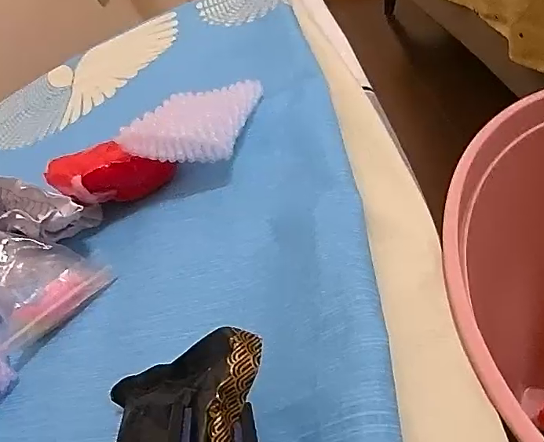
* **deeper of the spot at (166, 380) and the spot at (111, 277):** The spot at (111, 277)
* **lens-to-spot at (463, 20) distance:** 64.6 cm
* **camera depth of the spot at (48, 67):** 83.3 cm
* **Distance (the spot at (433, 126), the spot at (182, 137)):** 72.1 cm
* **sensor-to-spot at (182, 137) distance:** 23.8 cm
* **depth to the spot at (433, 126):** 85.6 cm
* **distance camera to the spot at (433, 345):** 14.6 cm
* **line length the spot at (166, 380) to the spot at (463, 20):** 71.2 cm
